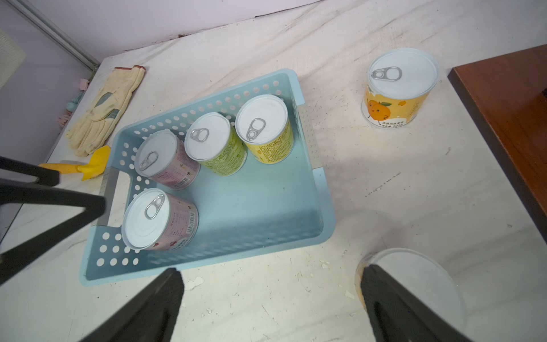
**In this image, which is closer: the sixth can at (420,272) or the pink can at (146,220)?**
the sixth can

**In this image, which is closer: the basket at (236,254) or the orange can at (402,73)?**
the basket

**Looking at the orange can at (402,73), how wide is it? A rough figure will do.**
8 centimeters

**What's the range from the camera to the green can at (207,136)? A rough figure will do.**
28 centimeters

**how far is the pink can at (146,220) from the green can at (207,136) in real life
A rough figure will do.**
13 centimeters

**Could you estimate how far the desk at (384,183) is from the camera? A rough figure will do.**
25 centimeters

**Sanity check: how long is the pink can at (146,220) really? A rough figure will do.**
10 centimeters

